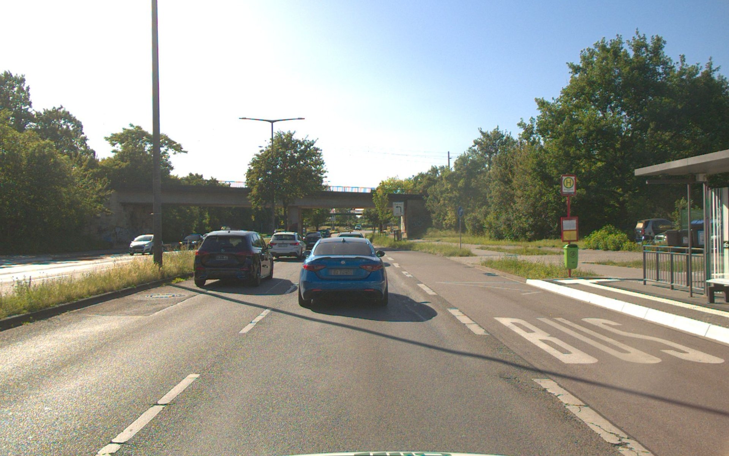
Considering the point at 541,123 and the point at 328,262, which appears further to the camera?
the point at 541,123

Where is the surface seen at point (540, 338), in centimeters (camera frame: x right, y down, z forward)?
(256, 164, 927)

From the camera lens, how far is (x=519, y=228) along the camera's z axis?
4760 centimetres

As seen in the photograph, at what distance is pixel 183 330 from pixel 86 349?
1908mm

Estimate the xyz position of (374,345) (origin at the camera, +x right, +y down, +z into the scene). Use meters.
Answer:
(0.06, 1.60, 8.45)

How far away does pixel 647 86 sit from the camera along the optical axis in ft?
128

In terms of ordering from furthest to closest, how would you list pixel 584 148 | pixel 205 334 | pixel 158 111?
1. pixel 584 148
2. pixel 158 111
3. pixel 205 334

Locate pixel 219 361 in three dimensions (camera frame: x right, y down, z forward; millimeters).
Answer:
(-1797, 1557, 7296)

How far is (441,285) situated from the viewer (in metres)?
18.3

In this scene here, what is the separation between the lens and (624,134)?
39402mm

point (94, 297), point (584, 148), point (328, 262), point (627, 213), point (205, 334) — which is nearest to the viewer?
point (205, 334)

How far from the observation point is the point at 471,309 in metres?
12.7

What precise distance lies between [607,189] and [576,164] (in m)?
3.19

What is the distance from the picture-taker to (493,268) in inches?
987

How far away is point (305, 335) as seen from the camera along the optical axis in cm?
929

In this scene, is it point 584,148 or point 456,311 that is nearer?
point 456,311

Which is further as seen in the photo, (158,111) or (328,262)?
(158,111)

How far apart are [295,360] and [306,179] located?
53.5 metres

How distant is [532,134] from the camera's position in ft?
141

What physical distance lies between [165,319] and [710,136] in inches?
1408

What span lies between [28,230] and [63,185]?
14.8 feet

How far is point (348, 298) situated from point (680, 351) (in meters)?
5.77

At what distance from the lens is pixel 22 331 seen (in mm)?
9673
